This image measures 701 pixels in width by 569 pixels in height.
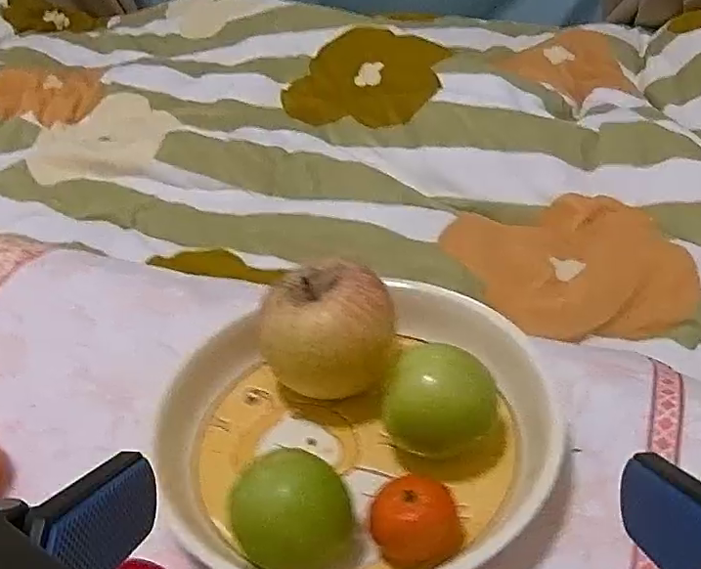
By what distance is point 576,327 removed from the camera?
0.671 m

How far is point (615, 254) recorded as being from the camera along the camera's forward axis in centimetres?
72.3

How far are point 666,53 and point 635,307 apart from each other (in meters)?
0.617

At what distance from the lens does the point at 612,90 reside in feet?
3.429

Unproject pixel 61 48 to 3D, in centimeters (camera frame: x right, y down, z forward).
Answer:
(-58.5, -47.3, 133.5)

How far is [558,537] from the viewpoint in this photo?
309mm

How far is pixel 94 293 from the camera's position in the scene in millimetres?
483

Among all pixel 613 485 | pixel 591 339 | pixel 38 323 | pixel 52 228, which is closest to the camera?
pixel 613 485

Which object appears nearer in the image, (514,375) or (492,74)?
(514,375)

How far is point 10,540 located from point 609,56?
1211 mm

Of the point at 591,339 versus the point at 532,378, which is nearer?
the point at 532,378

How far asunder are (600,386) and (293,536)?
18.8 cm

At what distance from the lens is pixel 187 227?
2.882 ft

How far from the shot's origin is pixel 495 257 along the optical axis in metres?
0.752

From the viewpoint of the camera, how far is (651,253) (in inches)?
28.02

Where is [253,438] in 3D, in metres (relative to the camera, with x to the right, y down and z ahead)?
(-0.050, 0.079, 0.367)

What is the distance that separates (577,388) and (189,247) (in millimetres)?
575

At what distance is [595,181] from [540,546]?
1.968 feet

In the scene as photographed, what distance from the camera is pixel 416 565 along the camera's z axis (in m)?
0.295

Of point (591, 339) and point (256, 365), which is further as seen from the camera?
point (591, 339)

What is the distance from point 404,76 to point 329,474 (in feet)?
2.622

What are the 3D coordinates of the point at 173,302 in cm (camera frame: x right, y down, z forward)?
(-11.5, 1.2, 46.7)

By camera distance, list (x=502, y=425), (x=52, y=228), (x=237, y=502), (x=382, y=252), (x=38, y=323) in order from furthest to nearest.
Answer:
(x=52, y=228), (x=382, y=252), (x=38, y=323), (x=502, y=425), (x=237, y=502)
